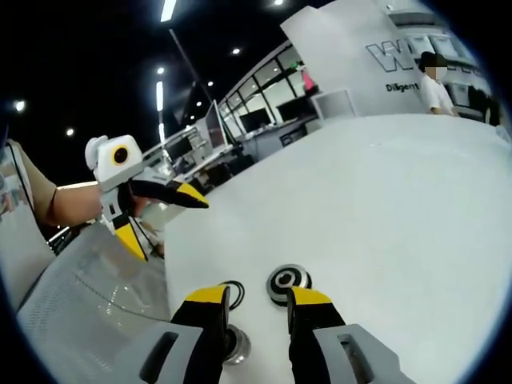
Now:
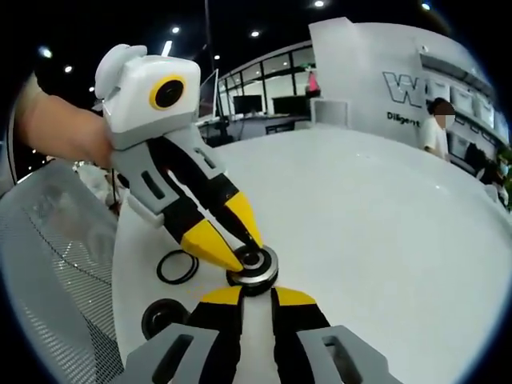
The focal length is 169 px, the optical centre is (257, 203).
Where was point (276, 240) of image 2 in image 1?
[304, 255]
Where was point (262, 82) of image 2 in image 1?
[260, 94]
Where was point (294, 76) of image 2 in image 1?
[289, 79]
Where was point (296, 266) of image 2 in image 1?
[323, 273]
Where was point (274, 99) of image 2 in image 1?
[278, 107]
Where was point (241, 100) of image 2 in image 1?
[247, 118]
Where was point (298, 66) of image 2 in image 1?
[288, 68]
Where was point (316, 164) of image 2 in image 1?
[331, 167]
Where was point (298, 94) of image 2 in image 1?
[298, 95]
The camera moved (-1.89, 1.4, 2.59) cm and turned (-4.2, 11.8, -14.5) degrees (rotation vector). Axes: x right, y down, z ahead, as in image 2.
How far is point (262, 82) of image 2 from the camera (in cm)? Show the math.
In image 1: (260, 94)
Lens distortion: too large to triangulate
Depth ≈ 302.7 cm
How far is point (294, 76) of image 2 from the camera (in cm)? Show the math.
In image 1: (289, 79)
Lens distortion: too large to triangulate
Depth ≈ 250.8 cm
